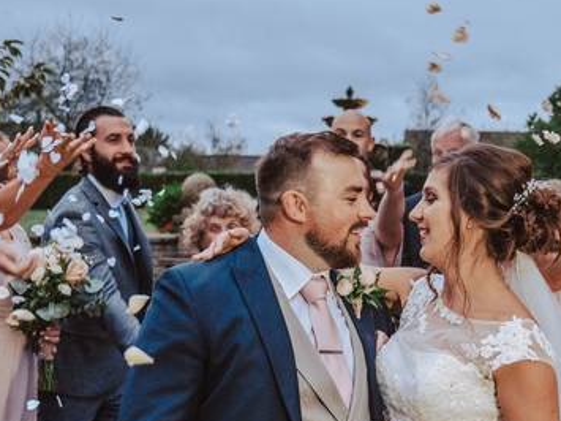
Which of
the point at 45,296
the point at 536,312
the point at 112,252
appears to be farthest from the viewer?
the point at 112,252

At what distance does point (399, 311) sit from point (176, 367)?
1.32 m

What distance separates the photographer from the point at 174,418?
291 cm

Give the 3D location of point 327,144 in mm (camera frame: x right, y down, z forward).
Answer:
(151, -201, 3187)

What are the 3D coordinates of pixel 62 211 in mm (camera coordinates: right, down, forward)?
(-1170, 13, 5651)

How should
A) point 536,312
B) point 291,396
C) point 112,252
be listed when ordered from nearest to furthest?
point 291,396 < point 536,312 < point 112,252

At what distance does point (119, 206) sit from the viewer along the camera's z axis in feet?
19.1

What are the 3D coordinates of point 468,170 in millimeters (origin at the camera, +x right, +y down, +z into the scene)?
(642, -136, 3433)

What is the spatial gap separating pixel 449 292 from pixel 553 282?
1.71 meters

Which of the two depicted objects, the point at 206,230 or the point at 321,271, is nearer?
the point at 321,271

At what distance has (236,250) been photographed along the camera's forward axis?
3165mm

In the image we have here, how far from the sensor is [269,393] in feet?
9.60

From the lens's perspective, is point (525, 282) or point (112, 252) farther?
point (112, 252)

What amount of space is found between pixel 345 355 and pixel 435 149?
264 cm

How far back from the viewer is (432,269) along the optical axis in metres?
3.78

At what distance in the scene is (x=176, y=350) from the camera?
2949 mm

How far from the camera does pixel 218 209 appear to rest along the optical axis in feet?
18.4

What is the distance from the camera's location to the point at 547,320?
3.51 metres

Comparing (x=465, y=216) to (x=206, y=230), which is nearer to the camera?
(x=465, y=216)

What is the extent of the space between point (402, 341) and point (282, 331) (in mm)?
601

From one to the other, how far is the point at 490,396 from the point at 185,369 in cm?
99

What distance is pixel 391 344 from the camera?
3442 millimetres

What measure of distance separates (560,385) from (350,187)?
992 mm
